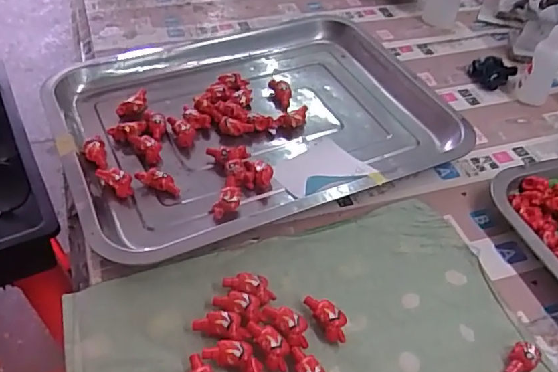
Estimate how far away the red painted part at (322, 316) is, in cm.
34.9
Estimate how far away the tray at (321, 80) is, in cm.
48.8
